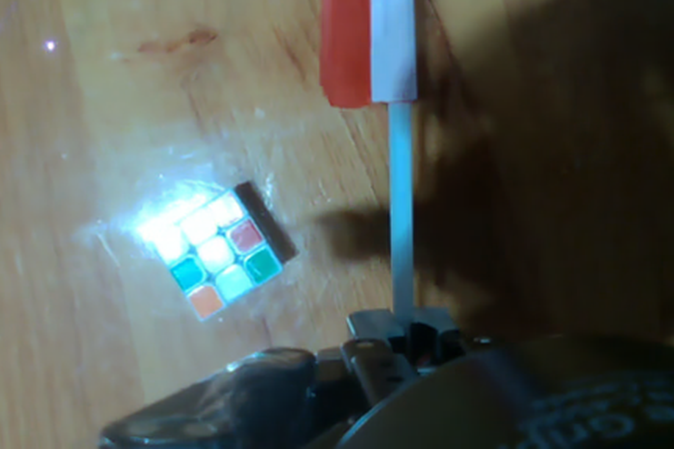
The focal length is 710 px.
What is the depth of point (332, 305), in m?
0.445
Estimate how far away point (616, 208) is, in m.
0.445
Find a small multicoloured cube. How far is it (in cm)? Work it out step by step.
Location: (213, 247)
Opposite edges: (175, 279), (259, 226)
Span in the image = sqrt((259 - 175)^2 + (279 - 226)^2) = 99 px
True span: about 5.4 cm
Distance = focal length * true span / span in the image = 710 * 5.4 / 99 = 38.7 cm
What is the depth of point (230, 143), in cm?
44.7
